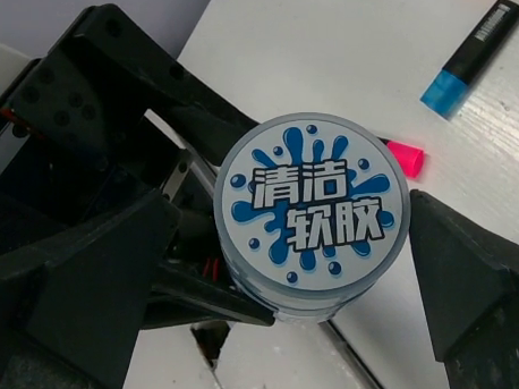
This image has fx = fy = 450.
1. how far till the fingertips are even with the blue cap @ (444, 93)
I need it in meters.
~0.187 m
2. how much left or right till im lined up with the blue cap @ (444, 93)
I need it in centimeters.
right: 12.2 cm
